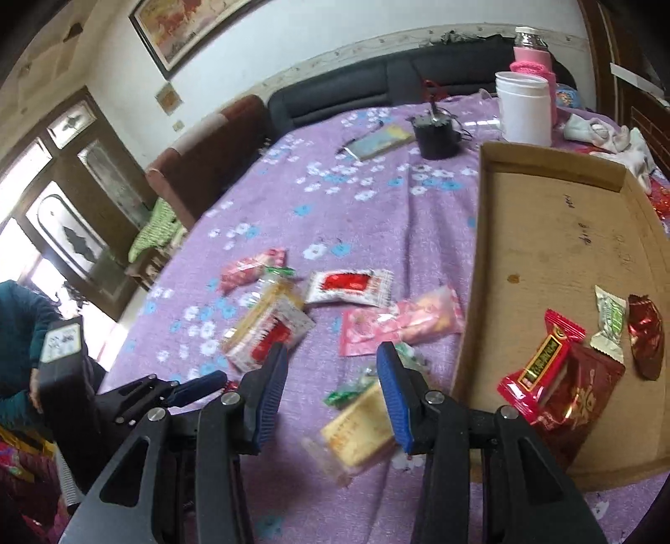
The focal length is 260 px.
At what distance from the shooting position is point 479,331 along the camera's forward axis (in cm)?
15.5

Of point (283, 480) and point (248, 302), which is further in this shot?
point (248, 302)

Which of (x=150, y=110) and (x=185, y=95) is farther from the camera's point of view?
(x=150, y=110)

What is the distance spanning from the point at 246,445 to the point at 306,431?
0.386 feet

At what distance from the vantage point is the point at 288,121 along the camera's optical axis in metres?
1.37

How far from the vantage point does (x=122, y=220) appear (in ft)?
7.44

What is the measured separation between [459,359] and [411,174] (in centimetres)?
25.5

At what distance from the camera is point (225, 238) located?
0.39 meters

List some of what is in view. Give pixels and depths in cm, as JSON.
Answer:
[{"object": "floral cloth", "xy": [327, 201], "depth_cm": 33.5}]

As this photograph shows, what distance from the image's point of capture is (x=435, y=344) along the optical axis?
0.17 meters

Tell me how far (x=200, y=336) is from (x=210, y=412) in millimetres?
234

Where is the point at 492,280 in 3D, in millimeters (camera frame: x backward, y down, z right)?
(-173, 0, 124)

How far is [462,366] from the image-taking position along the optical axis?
0.406 feet

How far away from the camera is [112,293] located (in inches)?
86.00

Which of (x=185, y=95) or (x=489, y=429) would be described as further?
(x=185, y=95)

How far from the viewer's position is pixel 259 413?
0.07m

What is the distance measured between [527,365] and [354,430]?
12.0 cm

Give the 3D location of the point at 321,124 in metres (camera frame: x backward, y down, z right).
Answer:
(-0.599, -0.421, -0.031)
